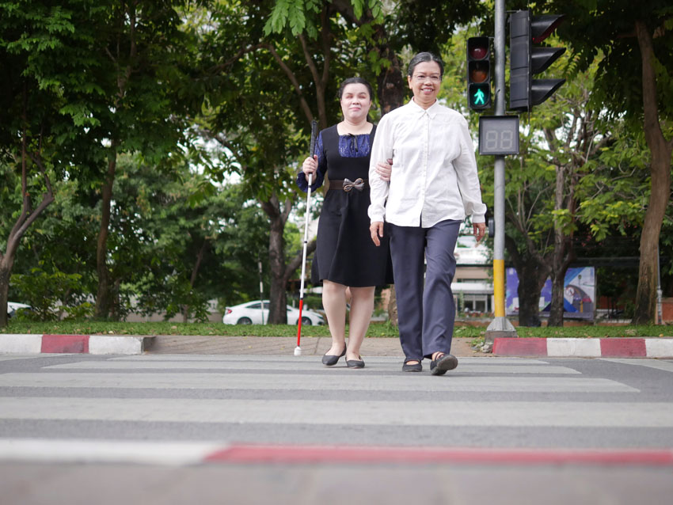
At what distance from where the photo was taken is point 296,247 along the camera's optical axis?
41906mm

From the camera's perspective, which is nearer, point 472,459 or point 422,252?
point 472,459

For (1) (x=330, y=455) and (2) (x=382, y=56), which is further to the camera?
(2) (x=382, y=56)

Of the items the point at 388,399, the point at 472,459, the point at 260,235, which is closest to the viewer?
the point at 472,459

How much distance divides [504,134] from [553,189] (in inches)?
763

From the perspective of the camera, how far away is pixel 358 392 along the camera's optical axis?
13.2ft

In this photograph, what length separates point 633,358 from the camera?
26.1 feet

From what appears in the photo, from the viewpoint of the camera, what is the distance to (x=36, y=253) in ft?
61.0

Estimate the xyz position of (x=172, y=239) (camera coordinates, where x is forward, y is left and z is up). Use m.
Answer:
(29.42, 6.34, 0.50)

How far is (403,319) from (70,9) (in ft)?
26.5

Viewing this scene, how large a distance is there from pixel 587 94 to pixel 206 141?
37.4ft

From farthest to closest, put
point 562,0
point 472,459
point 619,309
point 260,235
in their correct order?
1. point 619,309
2. point 260,235
3. point 562,0
4. point 472,459

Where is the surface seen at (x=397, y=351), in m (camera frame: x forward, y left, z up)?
(8.59, -0.68, -1.11)

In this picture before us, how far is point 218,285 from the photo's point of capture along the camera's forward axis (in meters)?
33.1

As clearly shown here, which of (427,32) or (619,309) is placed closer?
(427,32)

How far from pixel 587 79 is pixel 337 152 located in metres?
15.5

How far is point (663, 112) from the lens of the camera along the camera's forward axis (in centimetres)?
1316

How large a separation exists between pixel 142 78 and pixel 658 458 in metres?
12.4

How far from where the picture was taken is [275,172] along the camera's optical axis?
18703mm

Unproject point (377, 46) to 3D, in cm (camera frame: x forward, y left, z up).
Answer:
(1302, -70, 352)

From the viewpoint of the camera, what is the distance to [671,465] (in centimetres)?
213

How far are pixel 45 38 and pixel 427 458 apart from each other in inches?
395

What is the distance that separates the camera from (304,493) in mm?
1838
